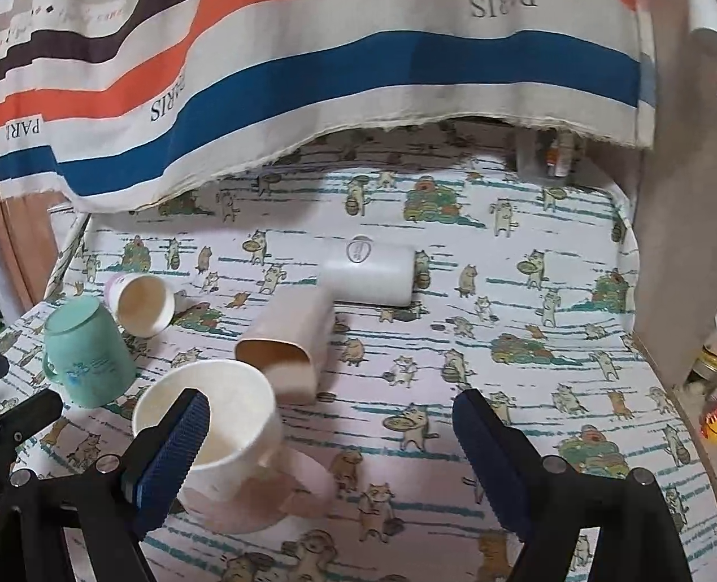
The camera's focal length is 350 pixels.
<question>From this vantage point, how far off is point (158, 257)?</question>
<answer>Around 52.1 centimetres.</answer>
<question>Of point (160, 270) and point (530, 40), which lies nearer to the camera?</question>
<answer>Point (530, 40).</answer>
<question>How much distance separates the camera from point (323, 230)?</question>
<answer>Around 48.0 centimetres.</answer>
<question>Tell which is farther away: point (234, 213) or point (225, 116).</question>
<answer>Point (234, 213).</answer>
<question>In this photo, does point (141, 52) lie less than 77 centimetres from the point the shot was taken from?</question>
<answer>Yes.</answer>
